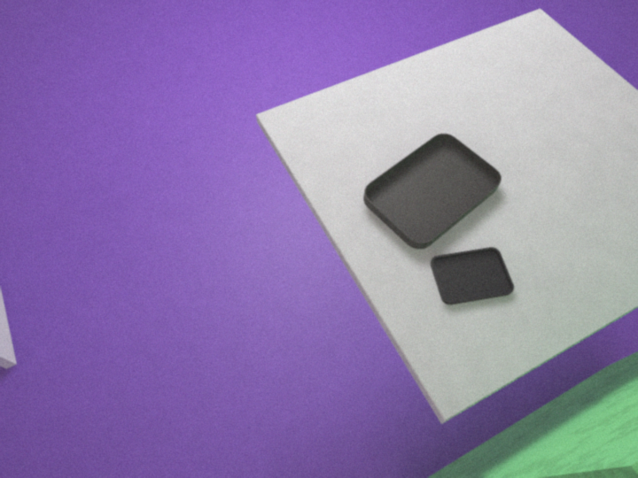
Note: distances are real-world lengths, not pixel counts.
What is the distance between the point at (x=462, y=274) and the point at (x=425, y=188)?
215 mm

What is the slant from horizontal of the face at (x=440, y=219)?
0°

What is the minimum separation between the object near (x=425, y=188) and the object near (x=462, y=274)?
27 mm

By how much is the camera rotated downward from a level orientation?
60°

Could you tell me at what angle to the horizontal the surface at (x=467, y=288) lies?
0°

